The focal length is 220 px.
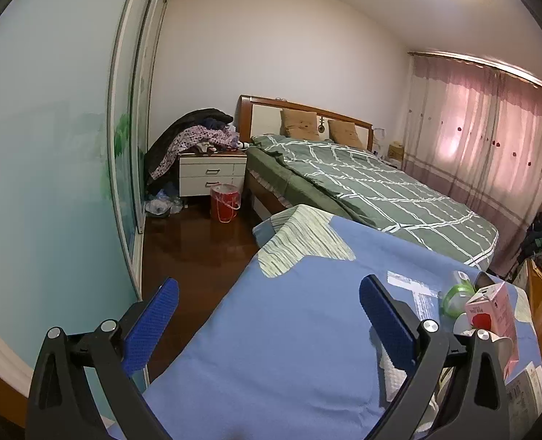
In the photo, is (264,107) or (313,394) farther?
(264,107)

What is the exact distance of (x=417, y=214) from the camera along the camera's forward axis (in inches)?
44.23

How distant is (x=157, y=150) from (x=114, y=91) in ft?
4.288

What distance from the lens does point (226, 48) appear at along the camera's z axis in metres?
1.640

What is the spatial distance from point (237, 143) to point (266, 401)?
77.87 inches

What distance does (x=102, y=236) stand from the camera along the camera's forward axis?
50.3 cm

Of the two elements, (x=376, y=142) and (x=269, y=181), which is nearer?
(x=269, y=181)

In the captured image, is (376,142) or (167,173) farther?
(376,142)

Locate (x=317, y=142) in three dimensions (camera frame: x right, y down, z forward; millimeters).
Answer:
(458, -762, 2083)

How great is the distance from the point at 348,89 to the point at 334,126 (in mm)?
599

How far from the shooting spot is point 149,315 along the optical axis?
2.90 inches

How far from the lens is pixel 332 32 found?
6.165ft

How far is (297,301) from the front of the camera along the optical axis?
23.6 cm

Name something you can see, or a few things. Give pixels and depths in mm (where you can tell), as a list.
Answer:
- pink carton [489,312]
- bed [377,188]: 1424 mm
- nightstand [210,174]: 1786 mm
- red bucket [224,204]: 1728 mm

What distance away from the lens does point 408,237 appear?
31.93 inches

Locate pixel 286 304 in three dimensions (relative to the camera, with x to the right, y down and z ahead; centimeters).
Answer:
(1.8, 9.1, 23.1)

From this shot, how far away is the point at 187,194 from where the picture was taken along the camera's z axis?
1785 millimetres

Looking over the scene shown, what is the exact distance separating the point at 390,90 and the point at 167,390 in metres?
3.696
